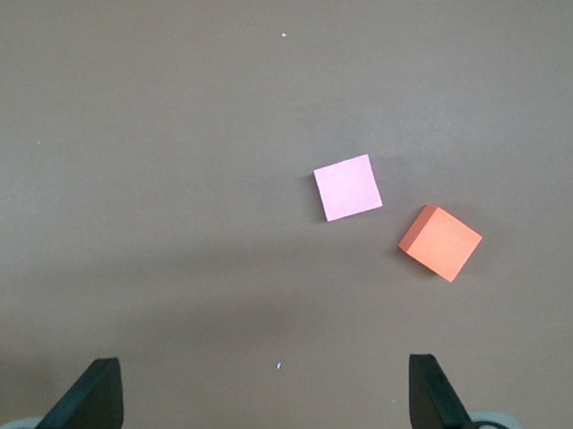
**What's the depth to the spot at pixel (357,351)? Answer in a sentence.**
The z-distance from the camera to the spot at pixel (357,351) is 60.5 cm.

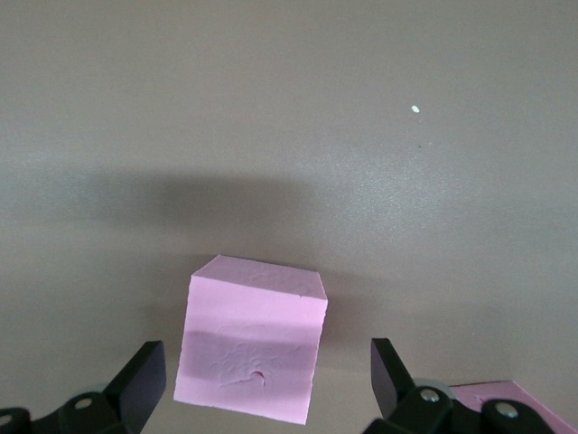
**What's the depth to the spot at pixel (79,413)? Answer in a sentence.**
The z-distance from the camera to the spot at pixel (79,413) is 9.8 cm.

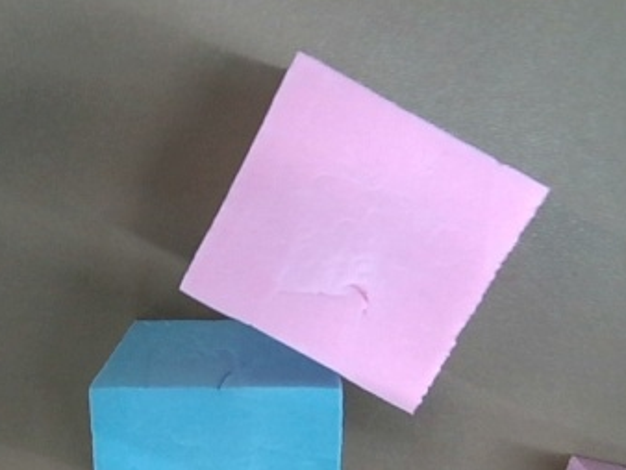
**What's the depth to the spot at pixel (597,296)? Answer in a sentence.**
The z-distance from the camera to the spot at pixel (597,296) is 22.7 cm.

